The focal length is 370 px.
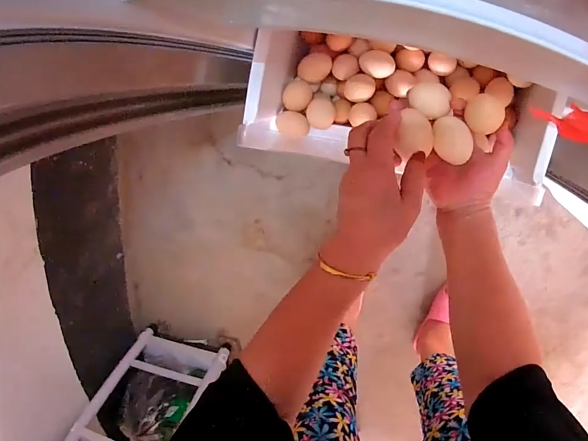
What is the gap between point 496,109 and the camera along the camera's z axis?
465 millimetres

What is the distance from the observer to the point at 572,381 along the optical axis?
81.8 cm

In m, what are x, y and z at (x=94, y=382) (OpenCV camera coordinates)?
(-0.531, 0.369, 0.780)

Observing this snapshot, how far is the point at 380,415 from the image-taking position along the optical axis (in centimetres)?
99.4

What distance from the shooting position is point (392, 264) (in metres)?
0.861

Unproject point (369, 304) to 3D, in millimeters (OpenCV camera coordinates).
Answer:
(191, 214, 923)

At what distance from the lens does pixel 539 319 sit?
2.536ft

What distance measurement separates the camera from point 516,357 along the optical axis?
28.6 centimetres

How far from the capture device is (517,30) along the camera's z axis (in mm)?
144

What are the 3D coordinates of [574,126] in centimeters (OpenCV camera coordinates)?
(18.9, -7.5, 20.2)

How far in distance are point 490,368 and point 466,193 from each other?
0.189 metres

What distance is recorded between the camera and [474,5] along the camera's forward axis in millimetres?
146

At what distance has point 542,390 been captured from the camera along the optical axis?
25.3 cm
